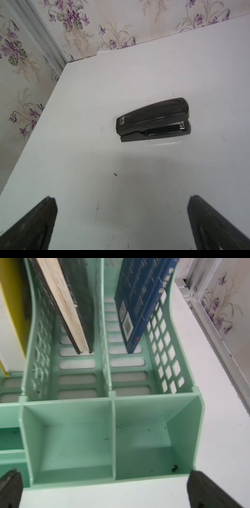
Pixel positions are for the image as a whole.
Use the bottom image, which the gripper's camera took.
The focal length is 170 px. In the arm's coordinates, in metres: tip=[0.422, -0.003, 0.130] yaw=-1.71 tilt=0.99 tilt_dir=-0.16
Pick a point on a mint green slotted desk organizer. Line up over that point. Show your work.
Mint green slotted desk organizer: at (72, 442)
Where the gripper would land: (96, 485)
Offset right in the picture ~ -0.029 m
Offset up in the picture ~ 0.039 m
Picture right, in the arm's axes = (cos(yaw), sin(yaw)) = (cos(-1.71), sin(-1.71)) = (-0.139, -0.990)
Picture up, in the arm's axes = (-sin(yaw), cos(yaw)) = (0.990, -0.139)
Move = offset right * picture right + offset up * picture up = -0.029 * (-0.139, -0.990) + 0.039 * (0.990, -0.139) = (0.043, 0.023) m
Goal = tip + move = (0.422, -0.003) + (0.043, 0.023) = (0.465, 0.020) m
Length of the move = sqrt(0.043**2 + 0.023**2) = 0.049 m
Lined up already (within 0.02 m)? 0.049 >= 0.02, so no
